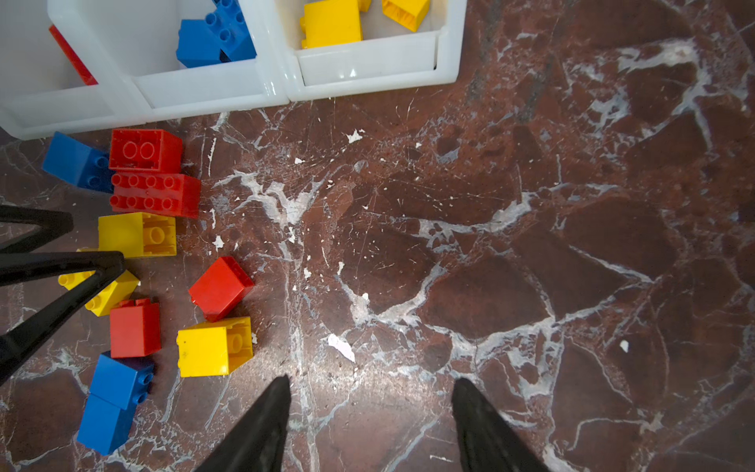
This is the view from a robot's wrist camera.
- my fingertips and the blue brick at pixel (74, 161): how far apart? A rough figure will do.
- It measures 11 in.
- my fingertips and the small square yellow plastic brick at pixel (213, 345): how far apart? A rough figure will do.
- It measures 6 in.
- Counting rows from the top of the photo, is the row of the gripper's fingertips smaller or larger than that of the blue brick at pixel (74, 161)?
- The row number is larger for the gripper's fingertips.
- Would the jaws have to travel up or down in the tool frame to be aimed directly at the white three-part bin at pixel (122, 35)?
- Move up.
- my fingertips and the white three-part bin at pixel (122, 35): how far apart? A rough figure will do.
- It measures 10 in.
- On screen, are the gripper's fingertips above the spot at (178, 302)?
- No.
